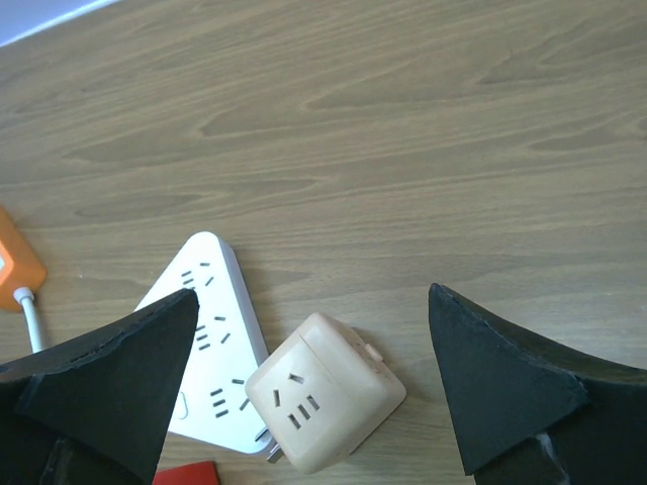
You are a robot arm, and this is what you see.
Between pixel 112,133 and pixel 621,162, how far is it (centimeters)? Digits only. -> 44.3
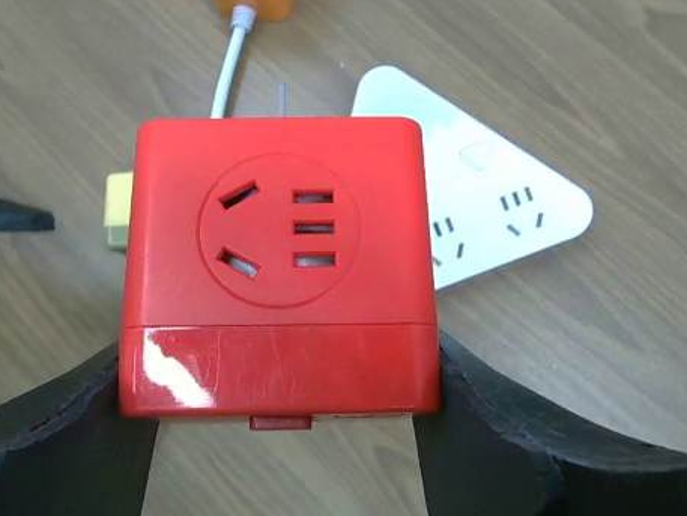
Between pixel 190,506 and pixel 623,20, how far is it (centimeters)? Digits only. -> 36.9
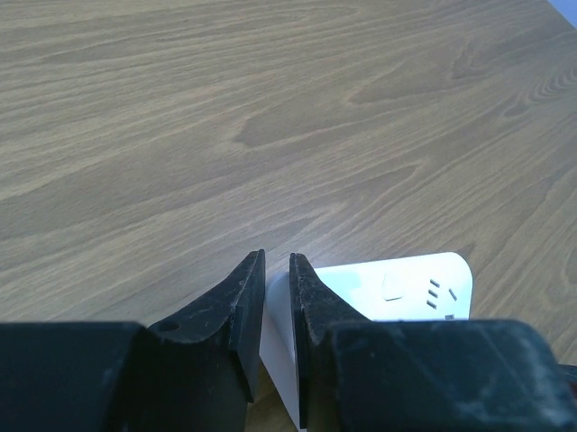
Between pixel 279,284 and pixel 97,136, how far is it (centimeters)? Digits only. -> 13.7
